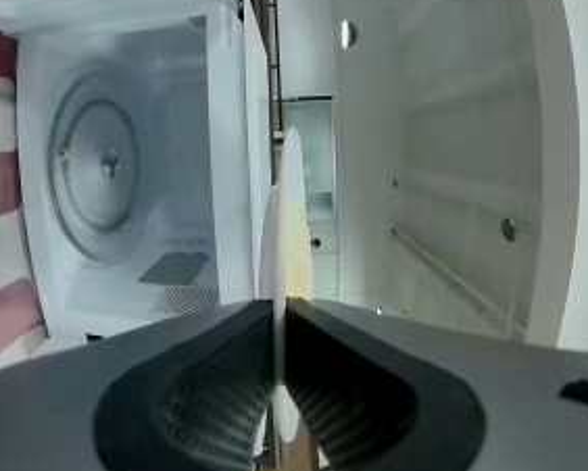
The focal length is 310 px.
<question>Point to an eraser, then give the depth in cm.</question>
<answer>I don't see any eraser in this image.</answer>
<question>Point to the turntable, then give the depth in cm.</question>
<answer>[99, 169], 35 centimeters</answer>
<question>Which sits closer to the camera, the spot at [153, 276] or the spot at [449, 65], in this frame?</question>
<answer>the spot at [153, 276]</answer>
